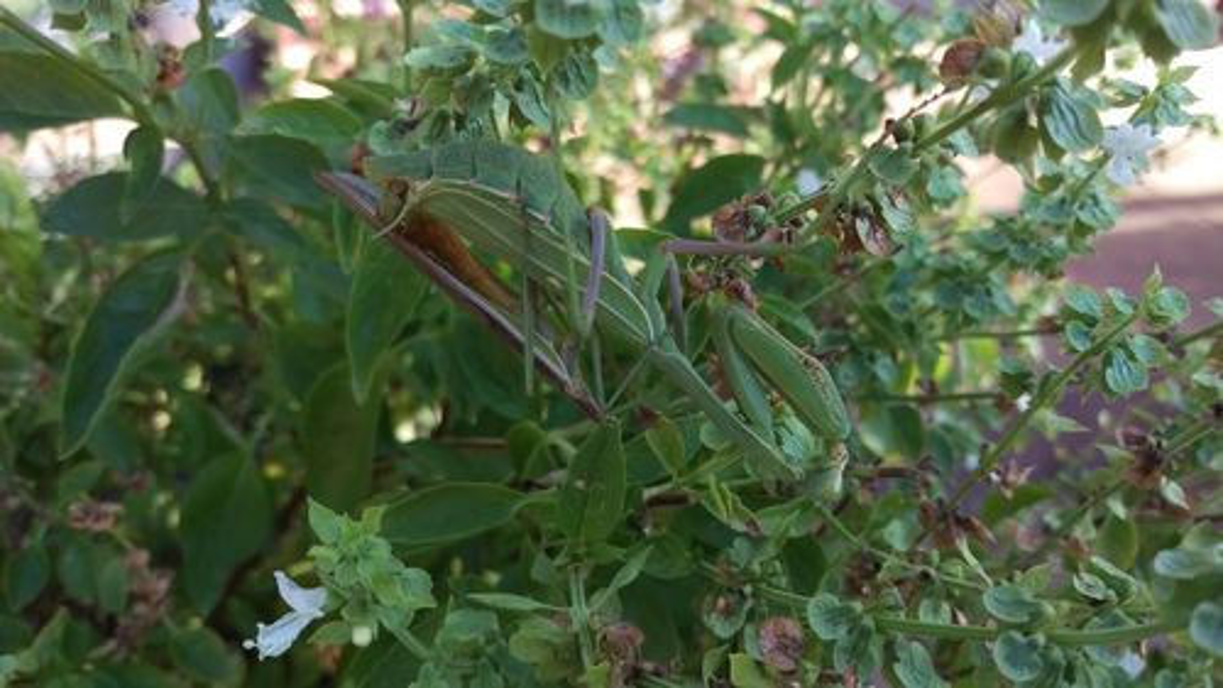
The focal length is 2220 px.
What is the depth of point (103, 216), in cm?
33.7
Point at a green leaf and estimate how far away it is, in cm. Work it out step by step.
Position in the image: (116, 341)
Endpoints: (62, 451), (167, 253)
Span in pixels = √((167 - 62)² + (451 - 253)²) = 224 px
Actual span ≈ 3.4 cm
Distance = focal length · actual span / span in pixels = 2220 · 3.4 / 224 = 33.7 cm
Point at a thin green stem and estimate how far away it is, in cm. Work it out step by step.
Position in the image: (969, 630)
Endpoints: (705, 571), (1170, 630)
Span in pixels = √((1170 - 705)² + (630 - 571)²) = 469 px
Actual span ≈ 5.0 cm
Distance = focal length · actual span / span in pixels = 2220 · 5.0 / 469 = 23.7 cm
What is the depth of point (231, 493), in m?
0.357
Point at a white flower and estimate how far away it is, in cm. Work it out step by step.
Position in the image: (292, 620)
Endpoints: (260, 659), (311, 588)
Span in pixels = √((311 - 260)² + (659 - 588)²) = 87 px
Actual span ≈ 1.0 cm
Distance = focal length · actual span / span in pixels = 2220 · 1.0 / 87 = 25.5 cm
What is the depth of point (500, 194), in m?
0.261
